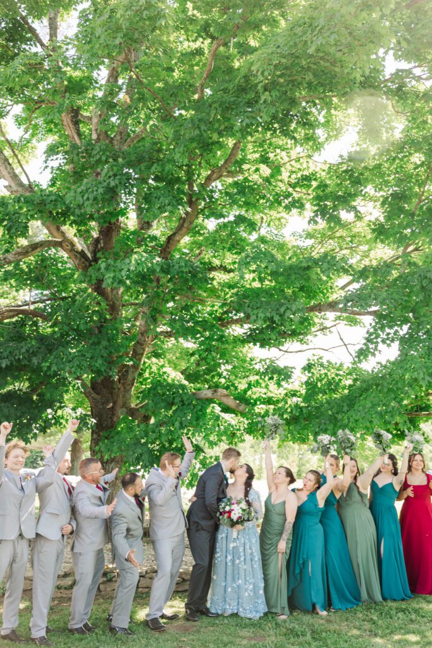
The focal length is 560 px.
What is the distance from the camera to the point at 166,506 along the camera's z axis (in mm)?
6691

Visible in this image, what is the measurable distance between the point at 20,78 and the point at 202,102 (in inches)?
118

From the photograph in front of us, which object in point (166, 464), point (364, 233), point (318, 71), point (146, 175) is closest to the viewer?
point (166, 464)

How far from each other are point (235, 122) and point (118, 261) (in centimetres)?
292

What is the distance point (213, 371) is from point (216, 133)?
4956 millimetres

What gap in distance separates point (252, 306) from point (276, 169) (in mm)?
3018

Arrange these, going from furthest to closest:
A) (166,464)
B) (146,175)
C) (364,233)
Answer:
1. (364,233)
2. (146,175)
3. (166,464)

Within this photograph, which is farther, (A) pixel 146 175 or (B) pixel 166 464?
(A) pixel 146 175

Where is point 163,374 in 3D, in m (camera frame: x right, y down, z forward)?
(-1.05, 1.01, 11.11)

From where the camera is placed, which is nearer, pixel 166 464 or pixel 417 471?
pixel 166 464

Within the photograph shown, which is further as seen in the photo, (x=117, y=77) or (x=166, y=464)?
(x=117, y=77)

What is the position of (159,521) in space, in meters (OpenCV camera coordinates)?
(-0.68, 2.37, 6.70)

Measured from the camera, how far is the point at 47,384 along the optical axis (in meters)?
9.89

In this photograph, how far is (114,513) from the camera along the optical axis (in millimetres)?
6324

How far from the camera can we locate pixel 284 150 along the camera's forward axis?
37.0 ft

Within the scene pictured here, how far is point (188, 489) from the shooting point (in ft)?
32.4

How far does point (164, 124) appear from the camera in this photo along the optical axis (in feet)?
31.4

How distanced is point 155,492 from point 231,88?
6.18 m

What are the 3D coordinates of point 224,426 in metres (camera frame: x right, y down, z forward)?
(0.14, 1.74, 9.52)

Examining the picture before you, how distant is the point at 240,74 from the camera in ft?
28.0

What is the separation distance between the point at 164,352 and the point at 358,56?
24.8ft

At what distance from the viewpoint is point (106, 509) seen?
6.00 metres

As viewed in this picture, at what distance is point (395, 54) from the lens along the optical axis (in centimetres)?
892
